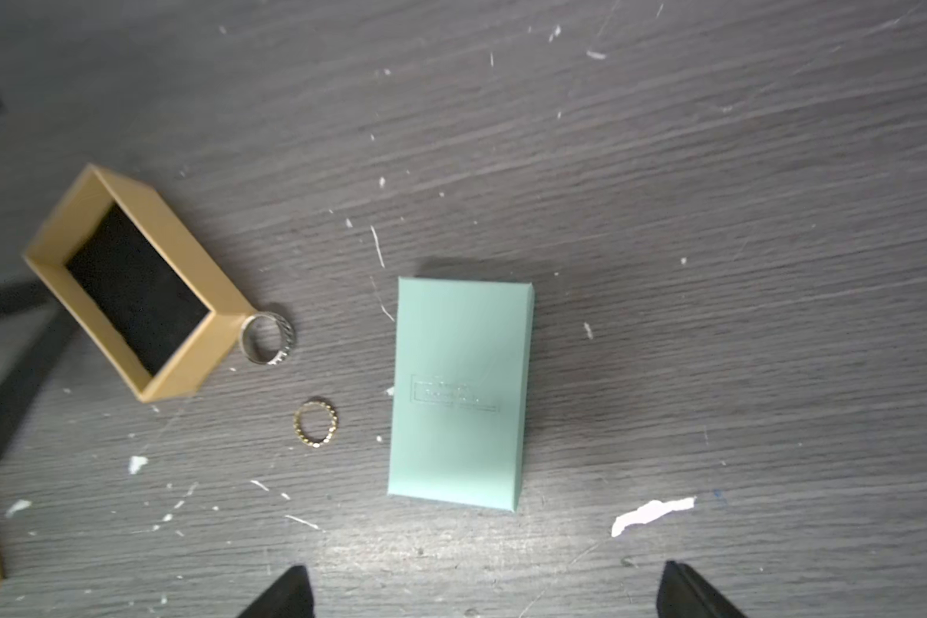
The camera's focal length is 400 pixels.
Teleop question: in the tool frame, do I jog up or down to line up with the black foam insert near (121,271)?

Move the gripper up.

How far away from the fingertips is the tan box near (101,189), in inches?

Distance is 8.8 inches.

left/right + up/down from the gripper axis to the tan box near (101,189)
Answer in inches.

The gripper should go 6.8 inches to the left and 2.8 inches up.

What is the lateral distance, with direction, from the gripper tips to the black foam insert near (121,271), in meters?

0.175 meters to the left, roughly.

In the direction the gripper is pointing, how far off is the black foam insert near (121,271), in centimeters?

11.5 centimeters in the pointing direction.

